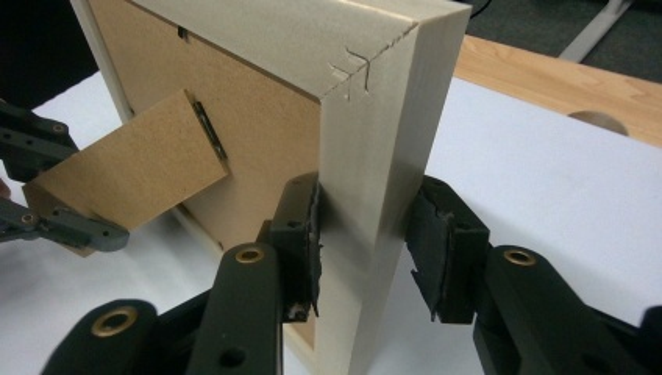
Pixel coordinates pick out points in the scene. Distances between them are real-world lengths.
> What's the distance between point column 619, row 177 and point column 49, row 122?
approximately 38.9 centimeters
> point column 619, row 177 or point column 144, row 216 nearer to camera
point column 144, row 216
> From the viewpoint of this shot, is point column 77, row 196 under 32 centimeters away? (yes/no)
yes
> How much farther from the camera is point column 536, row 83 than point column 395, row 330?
approximately 13.2 centimeters
